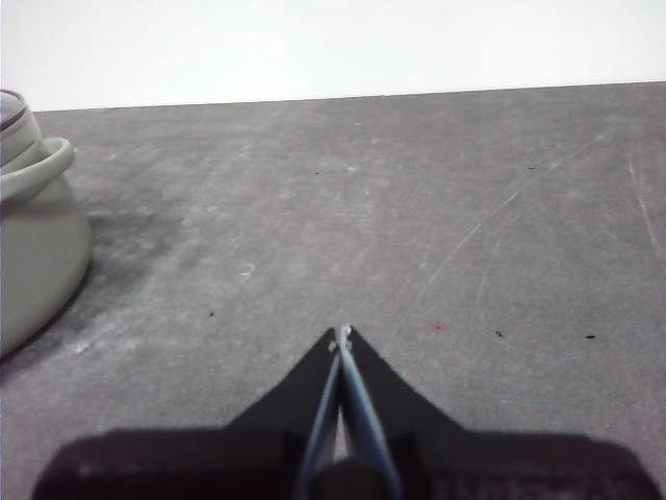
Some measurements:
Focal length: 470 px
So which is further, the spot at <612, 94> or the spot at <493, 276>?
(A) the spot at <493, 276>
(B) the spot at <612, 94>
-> B
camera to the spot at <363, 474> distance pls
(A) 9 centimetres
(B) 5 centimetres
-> A
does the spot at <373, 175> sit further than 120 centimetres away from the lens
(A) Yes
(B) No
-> B
